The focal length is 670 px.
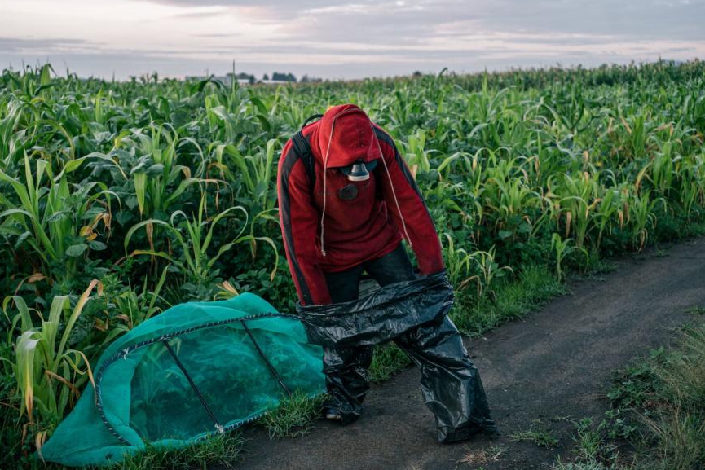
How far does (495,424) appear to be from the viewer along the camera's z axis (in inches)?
133

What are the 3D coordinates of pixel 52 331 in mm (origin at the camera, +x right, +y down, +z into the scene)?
(-1401, 453, 3090)

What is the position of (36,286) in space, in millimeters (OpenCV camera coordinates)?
(-1819, 295, 3806)

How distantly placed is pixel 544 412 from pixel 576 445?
38 centimetres

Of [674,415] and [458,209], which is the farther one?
[458,209]

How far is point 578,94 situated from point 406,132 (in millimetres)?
3878

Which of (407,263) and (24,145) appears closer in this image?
(407,263)

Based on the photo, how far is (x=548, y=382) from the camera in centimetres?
388

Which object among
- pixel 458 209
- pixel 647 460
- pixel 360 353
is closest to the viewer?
pixel 647 460

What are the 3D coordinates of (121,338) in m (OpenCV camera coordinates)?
(-1.16, 0.52, 3.33)

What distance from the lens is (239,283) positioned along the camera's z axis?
14.8 ft

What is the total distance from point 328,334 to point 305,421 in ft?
1.93

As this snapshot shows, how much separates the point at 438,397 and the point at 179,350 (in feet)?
4.62

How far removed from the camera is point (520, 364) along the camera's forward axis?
416cm

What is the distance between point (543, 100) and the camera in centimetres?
913

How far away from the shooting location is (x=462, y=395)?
316cm

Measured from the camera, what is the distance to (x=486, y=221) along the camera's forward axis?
583 cm

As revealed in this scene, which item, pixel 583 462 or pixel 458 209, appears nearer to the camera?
pixel 583 462

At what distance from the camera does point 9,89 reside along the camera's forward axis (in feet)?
24.7

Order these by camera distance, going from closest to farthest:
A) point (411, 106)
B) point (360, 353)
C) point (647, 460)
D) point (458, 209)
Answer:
point (647, 460)
point (360, 353)
point (458, 209)
point (411, 106)

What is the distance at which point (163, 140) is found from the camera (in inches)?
223

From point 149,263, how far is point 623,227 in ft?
14.8

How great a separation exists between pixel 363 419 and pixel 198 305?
108 cm
